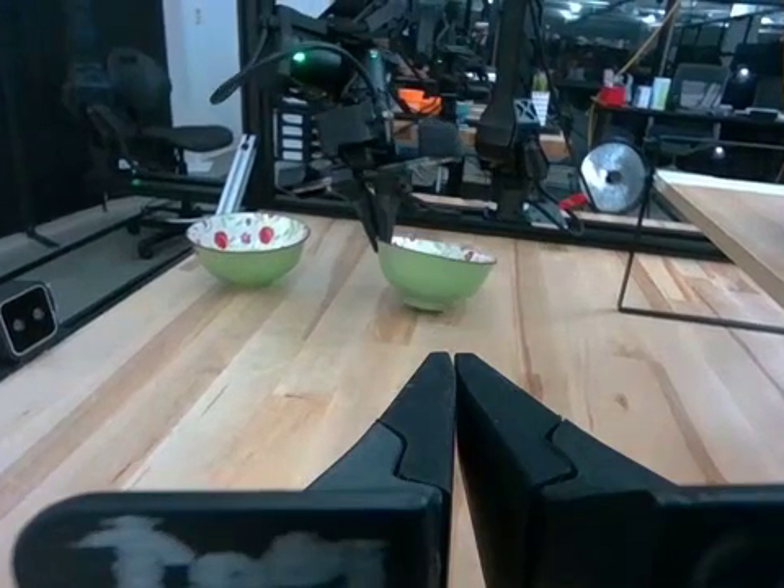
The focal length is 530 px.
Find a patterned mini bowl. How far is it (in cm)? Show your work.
Position in the image: (436, 270)
Edges: (381, 268), (482, 283)
Span in pixels = sqrt((482 - 381)**2 + (283 - 268)**2) = 102 px
True span ~ 9.6 cm
Distance from the camera = focal length * true span / span in pixels = 530 * 9.6 / 102 = 49.9 cm
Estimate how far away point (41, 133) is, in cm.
261.4
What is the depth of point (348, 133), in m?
0.49
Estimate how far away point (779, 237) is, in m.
0.33
